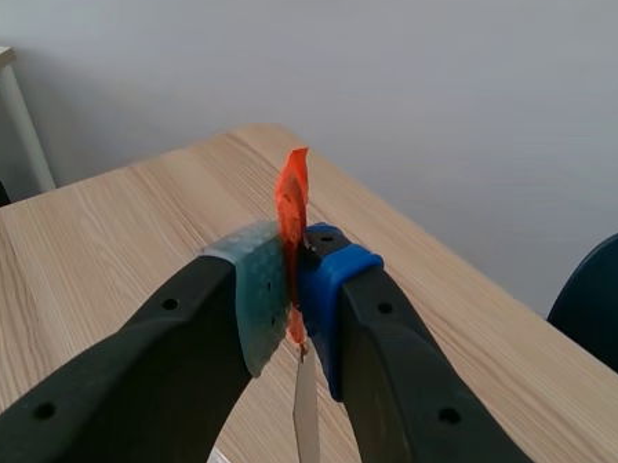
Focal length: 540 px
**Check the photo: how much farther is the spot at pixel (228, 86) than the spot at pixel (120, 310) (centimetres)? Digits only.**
50.0

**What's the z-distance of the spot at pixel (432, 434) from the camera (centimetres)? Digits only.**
6.2

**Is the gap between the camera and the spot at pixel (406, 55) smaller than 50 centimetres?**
nope

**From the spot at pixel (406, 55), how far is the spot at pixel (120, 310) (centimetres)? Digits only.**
65.2

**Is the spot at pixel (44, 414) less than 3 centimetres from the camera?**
nope

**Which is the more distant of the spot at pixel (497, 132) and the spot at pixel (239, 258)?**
spot at pixel (497, 132)

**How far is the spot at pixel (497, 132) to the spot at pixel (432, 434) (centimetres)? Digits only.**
99.4

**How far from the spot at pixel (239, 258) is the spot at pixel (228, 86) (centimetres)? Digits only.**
100.0

